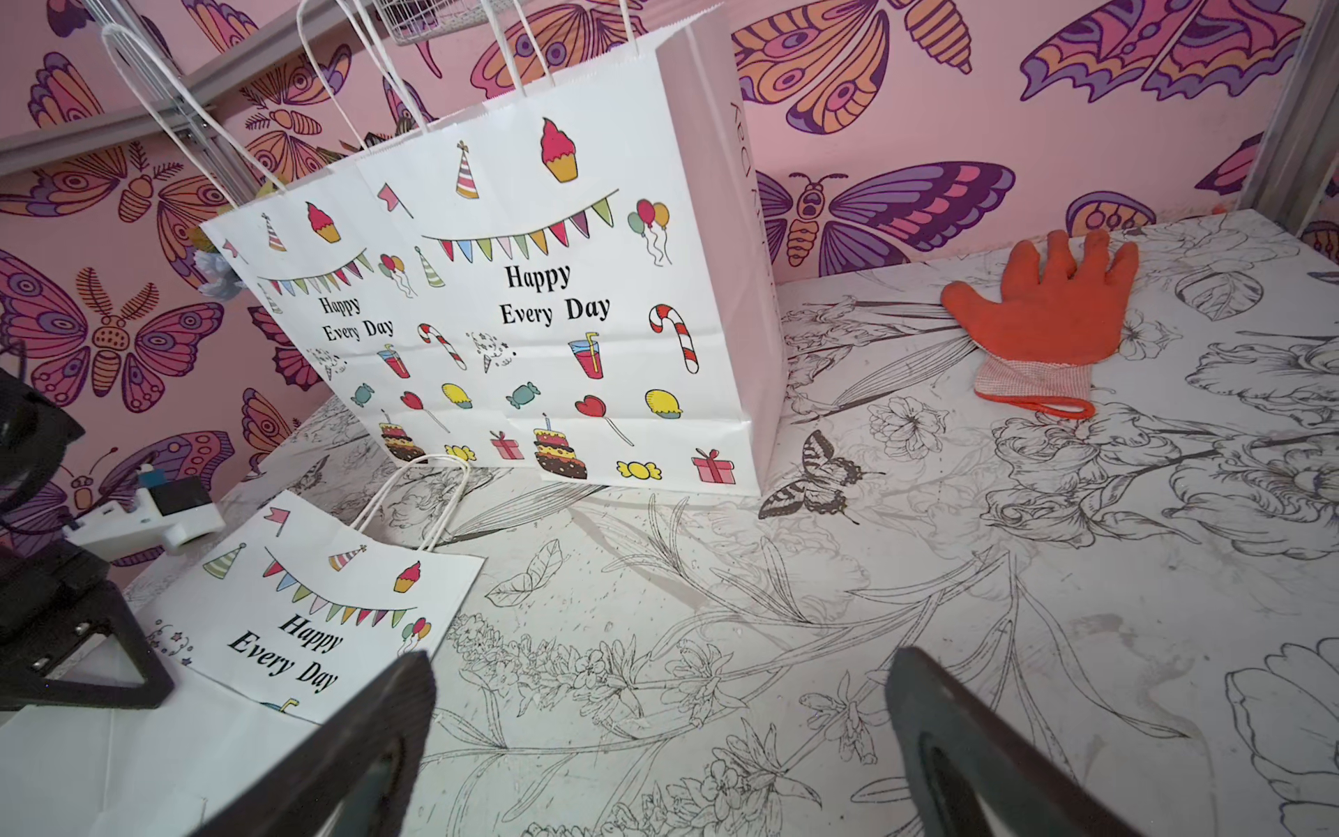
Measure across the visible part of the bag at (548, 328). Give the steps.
Real size ≈ 26.8 cm
Edge pixels: (459, 112), (613, 484)
Apparent size = √((613 - 459)² + (484 - 112)²) = 403 px
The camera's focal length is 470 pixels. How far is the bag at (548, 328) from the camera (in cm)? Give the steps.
Depth = focal length · real size / apparent size = 470 · 26.8 / 403 = 31.3 cm
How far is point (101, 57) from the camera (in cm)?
59.8
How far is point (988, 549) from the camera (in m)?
0.276
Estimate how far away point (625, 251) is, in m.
0.257
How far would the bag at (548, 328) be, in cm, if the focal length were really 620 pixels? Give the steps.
Depth = focal length · real size / apparent size = 620 · 26.8 / 403 = 41.2 cm
